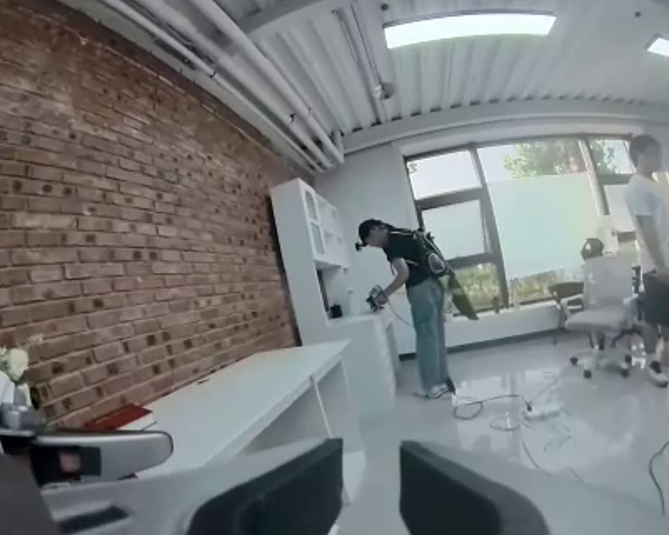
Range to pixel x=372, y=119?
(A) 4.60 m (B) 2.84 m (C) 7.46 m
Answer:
B
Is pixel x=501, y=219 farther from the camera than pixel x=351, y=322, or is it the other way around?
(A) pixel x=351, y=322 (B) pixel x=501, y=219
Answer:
B
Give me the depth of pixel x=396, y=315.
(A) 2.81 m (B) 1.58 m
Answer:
A
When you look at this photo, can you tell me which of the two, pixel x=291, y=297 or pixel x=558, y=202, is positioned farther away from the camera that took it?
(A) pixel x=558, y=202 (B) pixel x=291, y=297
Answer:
A
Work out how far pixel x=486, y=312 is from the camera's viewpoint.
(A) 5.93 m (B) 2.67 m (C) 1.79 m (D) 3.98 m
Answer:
B
